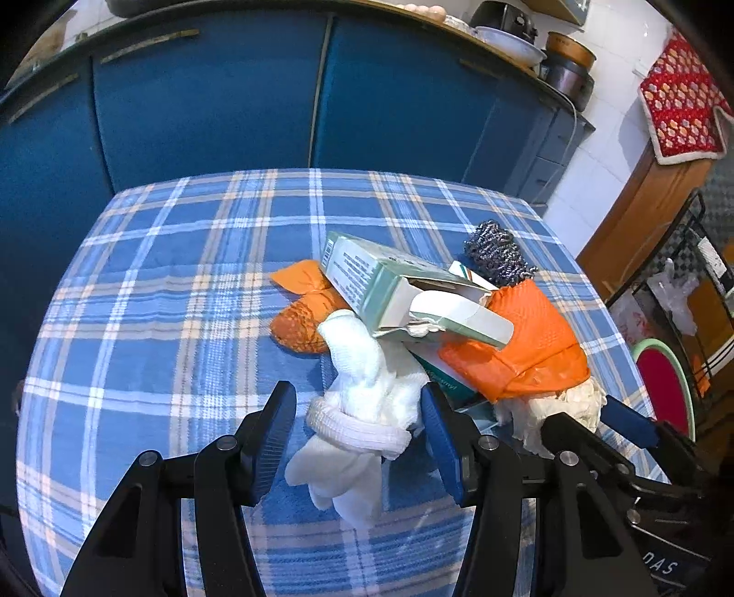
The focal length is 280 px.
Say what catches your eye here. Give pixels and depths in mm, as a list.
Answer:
- white glove (367,404): 99 mm
- box (404,294): 97 mm

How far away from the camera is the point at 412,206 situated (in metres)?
0.27

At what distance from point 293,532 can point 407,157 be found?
26.86 inches

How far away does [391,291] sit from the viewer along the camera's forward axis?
98 millimetres

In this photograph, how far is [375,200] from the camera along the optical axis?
26.2 cm

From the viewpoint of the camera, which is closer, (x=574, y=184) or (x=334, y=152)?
(x=334, y=152)

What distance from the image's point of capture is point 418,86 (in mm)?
428

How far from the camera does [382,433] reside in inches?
3.67

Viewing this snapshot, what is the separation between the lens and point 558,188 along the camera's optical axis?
1.04m

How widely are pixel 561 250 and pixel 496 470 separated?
1.107 feet

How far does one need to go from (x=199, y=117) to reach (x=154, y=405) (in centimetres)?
42.6

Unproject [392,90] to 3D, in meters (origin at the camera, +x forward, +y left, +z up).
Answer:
(0.421, -0.061, 0.431)

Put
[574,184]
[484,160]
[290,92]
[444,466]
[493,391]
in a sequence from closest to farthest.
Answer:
[444,466] → [493,391] → [290,92] → [484,160] → [574,184]

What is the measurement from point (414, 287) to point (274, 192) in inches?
8.29

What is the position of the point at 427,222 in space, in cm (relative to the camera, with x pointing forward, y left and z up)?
(25.3, -6.3, 8.6)

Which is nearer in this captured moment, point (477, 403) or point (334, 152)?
point (477, 403)

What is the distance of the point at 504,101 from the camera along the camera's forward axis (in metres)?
0.53

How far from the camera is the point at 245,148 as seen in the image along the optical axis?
39.8cm
